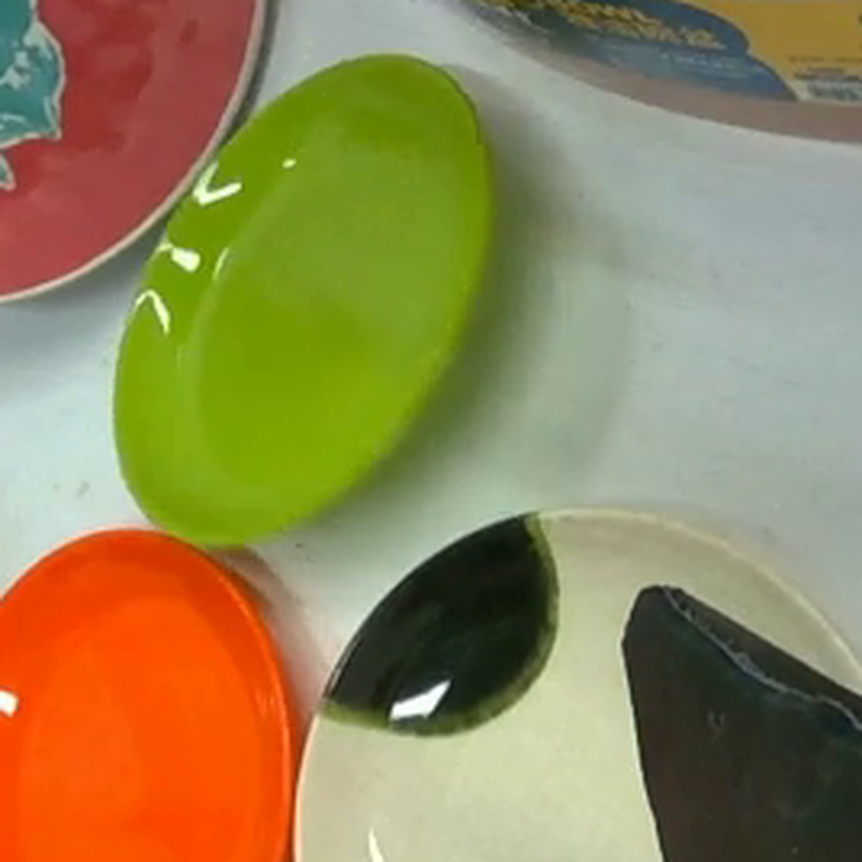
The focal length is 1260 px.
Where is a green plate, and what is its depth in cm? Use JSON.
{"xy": [310, 278], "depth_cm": 38.0}
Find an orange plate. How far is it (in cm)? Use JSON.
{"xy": [110, 805], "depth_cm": 38.1}
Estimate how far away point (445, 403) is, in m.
0.347
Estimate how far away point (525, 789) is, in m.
0.303
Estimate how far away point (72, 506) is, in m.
0.432
